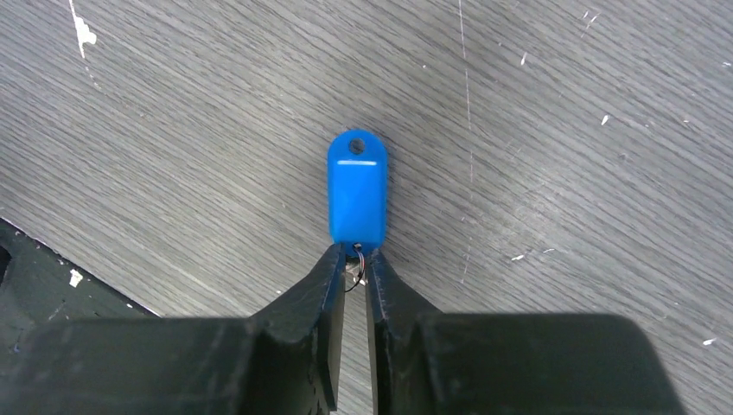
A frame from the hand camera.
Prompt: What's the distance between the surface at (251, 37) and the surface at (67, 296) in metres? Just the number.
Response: 0.152

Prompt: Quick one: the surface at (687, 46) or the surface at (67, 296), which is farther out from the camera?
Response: surface at (67, 296)

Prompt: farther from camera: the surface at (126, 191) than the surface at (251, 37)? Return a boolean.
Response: True

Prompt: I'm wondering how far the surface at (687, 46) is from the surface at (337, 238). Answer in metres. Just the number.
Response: 0.130

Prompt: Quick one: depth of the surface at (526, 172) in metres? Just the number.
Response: 0.134

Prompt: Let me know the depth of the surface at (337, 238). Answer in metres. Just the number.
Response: 0.139

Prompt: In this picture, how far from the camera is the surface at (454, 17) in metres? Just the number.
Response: 0.124

